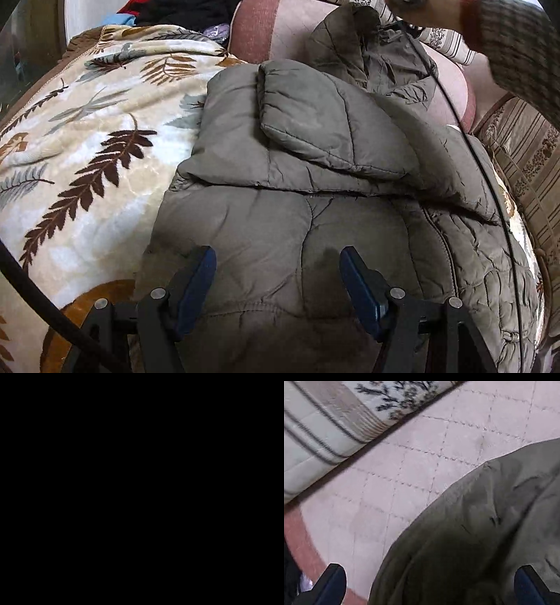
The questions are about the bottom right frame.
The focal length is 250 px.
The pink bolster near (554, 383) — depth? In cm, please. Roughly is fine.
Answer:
19 centimetres.
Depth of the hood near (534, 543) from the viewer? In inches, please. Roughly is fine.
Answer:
7 inches.
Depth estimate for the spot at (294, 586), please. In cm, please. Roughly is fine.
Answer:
40 centimetres.
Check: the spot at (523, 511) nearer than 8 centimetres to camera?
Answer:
No.
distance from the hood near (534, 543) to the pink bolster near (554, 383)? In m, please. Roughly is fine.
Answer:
0.15 metres.
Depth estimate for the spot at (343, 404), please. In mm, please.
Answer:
198 millimetres.
